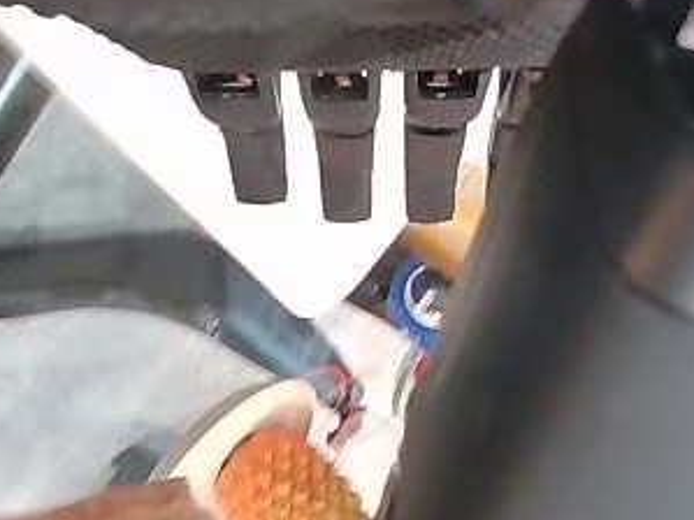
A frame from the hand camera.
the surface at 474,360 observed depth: 7.5 cm
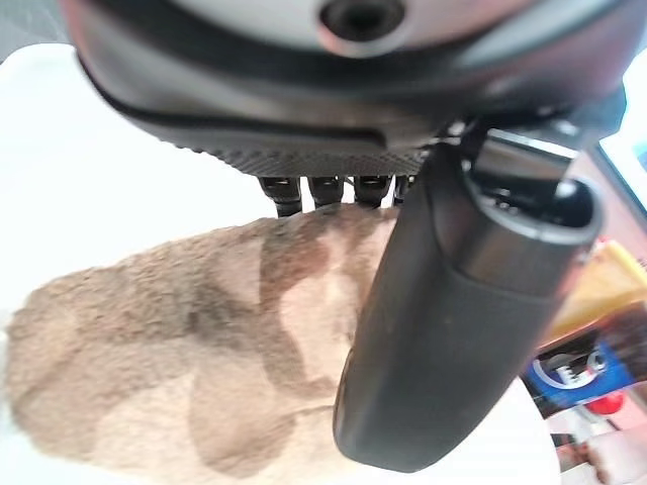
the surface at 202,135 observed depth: 6.1 cm
